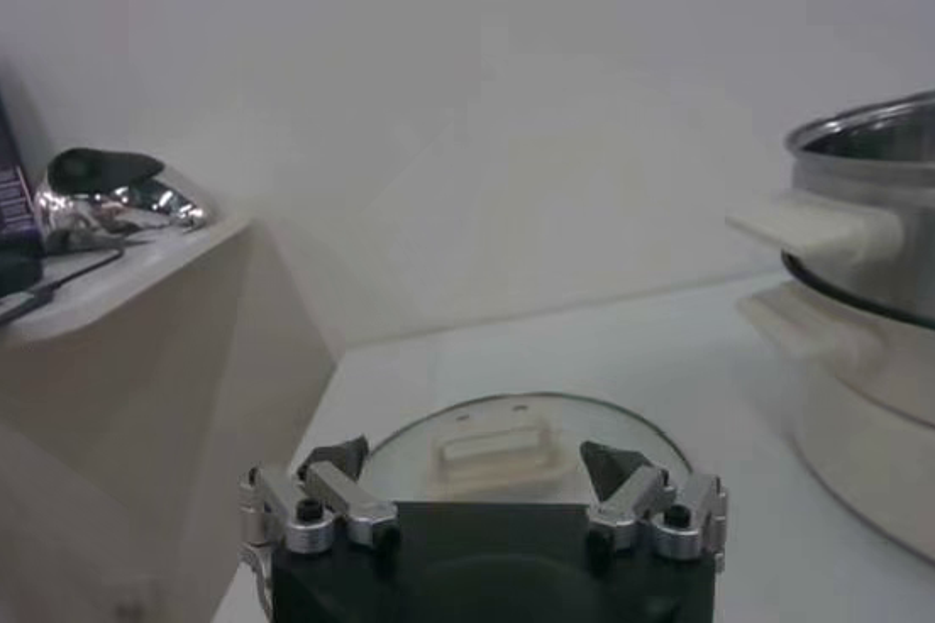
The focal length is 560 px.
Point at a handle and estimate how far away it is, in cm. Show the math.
Position in the image: (813, 226)
Edges: (742, 211), (899, 246)
Apparent span = √((899 - 742)² + (246 - 211)²) = 161 px
Physical span ≈ 7.7 cm
Distance = focal length · physical span / apparent span = 560 · 7.7 / 161 = 26.8 cm
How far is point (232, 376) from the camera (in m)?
0.78
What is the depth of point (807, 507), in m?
0.36
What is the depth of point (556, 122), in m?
0.64
